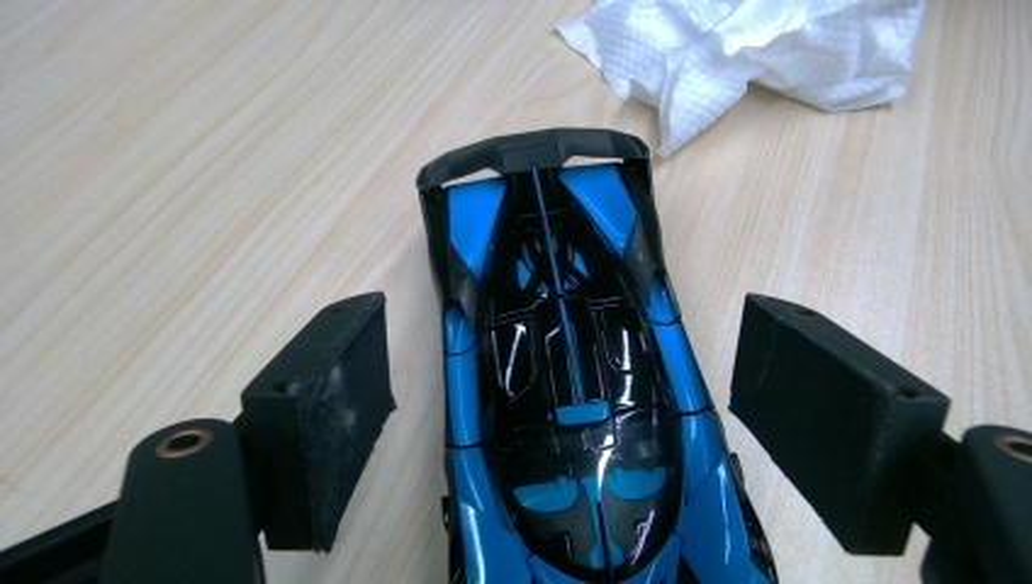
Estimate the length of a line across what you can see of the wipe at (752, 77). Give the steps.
True span ≈ 11.0 cm
Opposite edges: (607, 77), (906, 77)
Apparent span = 906 − 607 = 299 px
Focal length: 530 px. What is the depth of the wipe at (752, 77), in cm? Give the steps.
Depth = focal length × true span ÷ apparent span = 530 × 11.0 ÷ 299 = 19.5 cm
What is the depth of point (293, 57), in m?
0.24
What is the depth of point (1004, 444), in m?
0.06
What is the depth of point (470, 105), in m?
0.22
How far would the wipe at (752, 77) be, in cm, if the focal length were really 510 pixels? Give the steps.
Depth = focal length × true span ÷ apparent span = 510 × 11.0 ÷ 299 = 18.8 cm
